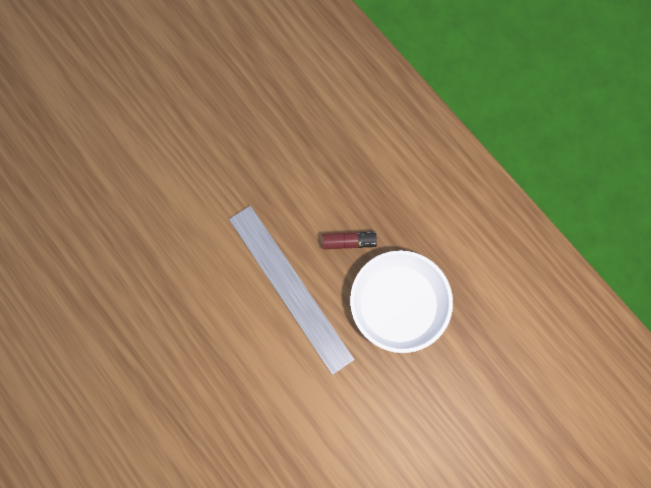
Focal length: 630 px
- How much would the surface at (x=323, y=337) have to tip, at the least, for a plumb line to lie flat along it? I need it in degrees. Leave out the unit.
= 90
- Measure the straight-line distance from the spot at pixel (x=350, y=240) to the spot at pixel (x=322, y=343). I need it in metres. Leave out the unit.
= 0.136
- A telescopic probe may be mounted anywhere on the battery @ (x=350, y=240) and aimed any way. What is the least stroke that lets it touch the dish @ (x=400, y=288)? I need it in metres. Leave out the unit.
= 0.020
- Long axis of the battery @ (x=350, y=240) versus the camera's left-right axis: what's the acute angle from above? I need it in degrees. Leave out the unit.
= 3
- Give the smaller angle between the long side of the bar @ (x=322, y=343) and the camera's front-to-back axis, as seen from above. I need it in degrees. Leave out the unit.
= 36
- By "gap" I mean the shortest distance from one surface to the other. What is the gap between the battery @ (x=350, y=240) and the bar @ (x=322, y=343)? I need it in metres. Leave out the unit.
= 0.047
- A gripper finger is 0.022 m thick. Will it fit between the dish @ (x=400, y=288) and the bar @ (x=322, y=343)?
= yes
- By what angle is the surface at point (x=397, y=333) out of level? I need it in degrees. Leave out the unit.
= 0
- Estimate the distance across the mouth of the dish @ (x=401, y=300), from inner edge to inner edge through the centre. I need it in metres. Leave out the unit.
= 0.118
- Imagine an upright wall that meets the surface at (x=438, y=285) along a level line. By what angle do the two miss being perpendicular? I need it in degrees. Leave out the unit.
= 70
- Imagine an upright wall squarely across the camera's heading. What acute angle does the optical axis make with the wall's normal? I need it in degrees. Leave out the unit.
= 78
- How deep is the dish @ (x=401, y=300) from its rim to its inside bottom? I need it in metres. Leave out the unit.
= 0.029
